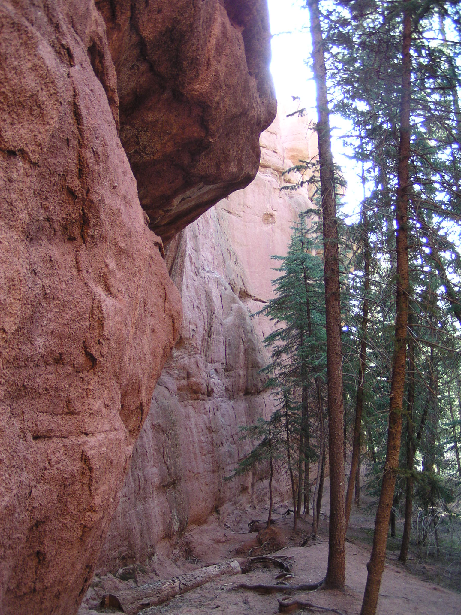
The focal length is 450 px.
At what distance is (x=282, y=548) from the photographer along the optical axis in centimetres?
1259

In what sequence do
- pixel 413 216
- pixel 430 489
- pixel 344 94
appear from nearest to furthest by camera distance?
pixel 413 216 → pixel 344 94 → pixel 430 489

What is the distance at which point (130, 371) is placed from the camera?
5.43m

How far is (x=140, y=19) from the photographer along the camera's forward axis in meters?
6.60

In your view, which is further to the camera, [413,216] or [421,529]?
[421,529]

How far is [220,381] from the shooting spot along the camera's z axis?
1662 cm

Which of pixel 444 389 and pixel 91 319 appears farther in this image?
pixel 444 389

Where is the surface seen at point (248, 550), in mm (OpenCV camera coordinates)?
(500, 6700, 12406)

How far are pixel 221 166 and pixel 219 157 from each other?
0.19 metres

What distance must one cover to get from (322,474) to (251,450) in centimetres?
354

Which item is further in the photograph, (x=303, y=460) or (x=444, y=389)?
(x=303, y=460)

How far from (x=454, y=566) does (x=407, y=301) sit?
355 inches

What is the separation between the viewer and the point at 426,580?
11570 mm

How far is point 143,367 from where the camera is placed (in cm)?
579

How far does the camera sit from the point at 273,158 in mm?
31906

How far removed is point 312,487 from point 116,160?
21959 millimetres

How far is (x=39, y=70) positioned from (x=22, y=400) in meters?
2.89

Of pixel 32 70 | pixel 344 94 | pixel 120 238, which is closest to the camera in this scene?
pixel 32 70

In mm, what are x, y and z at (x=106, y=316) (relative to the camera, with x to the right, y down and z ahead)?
(-1269, 97, 4617)

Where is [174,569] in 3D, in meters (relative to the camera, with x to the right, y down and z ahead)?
(-1.35, 6.34, 10.91)

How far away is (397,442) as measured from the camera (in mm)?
7566

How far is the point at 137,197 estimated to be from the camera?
5.76 m

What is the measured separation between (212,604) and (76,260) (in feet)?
24.1
